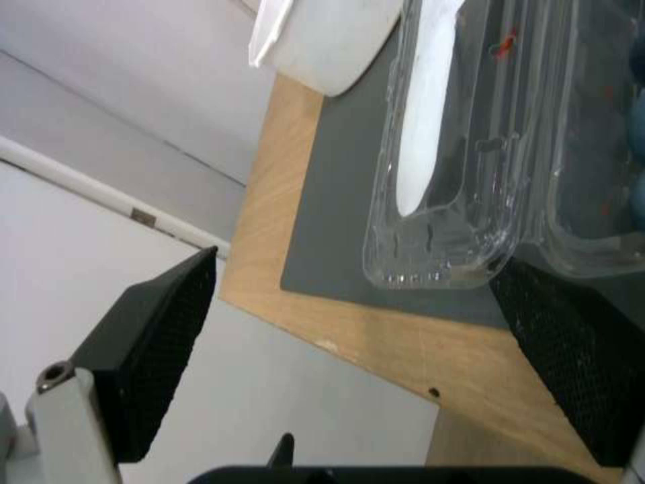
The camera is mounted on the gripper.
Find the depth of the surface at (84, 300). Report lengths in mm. 588 millimeters
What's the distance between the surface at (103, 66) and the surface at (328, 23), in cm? 81.7 centimeters
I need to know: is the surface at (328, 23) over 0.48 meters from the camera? no
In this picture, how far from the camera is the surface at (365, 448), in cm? 92.5 centimeters
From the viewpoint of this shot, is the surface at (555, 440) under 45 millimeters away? no
